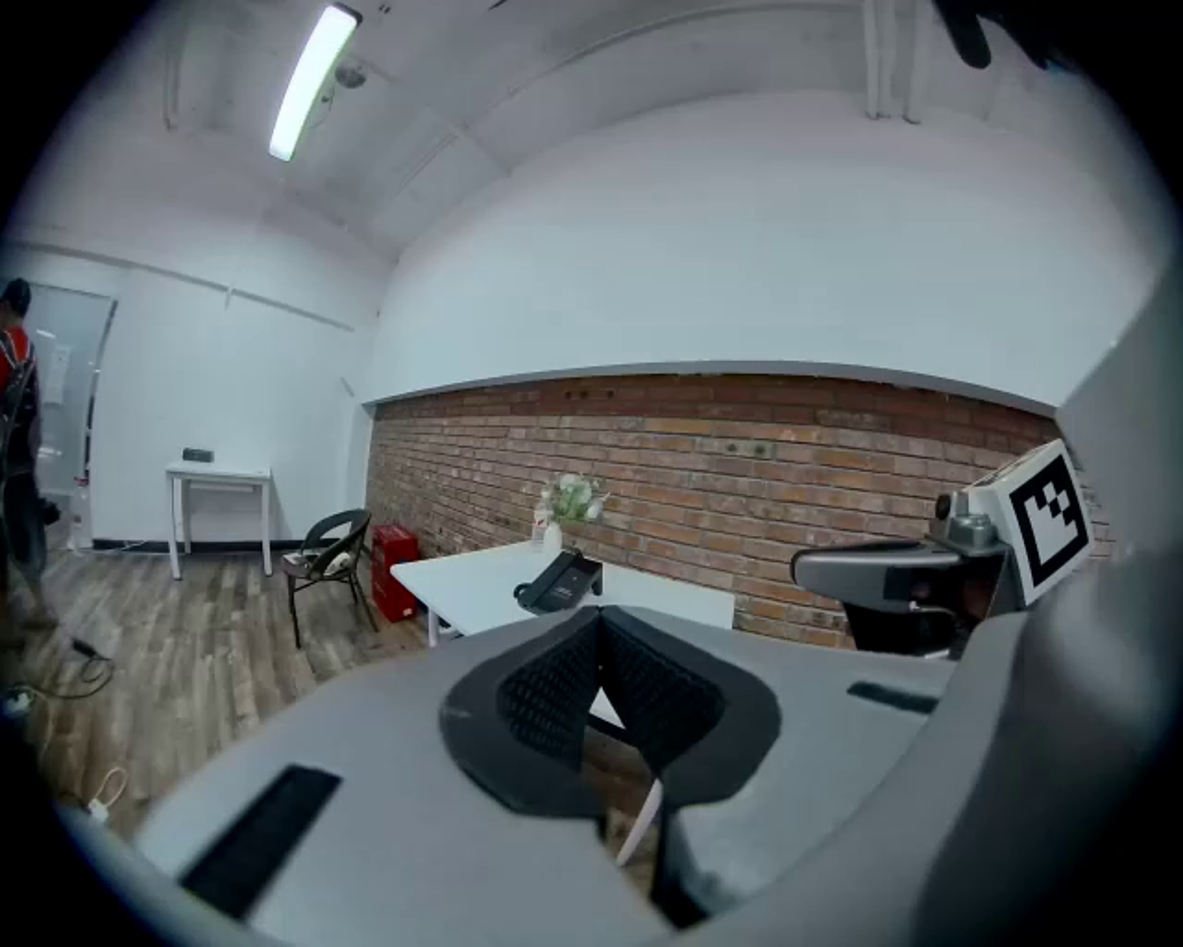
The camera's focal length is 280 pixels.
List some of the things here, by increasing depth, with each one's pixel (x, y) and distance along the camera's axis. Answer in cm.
- small white table: [472, 592]; 61.8 cm
- black desk phone: [570, 576]; 64.0 cm
- white flower vase: [553, 539]; 94.6 cm

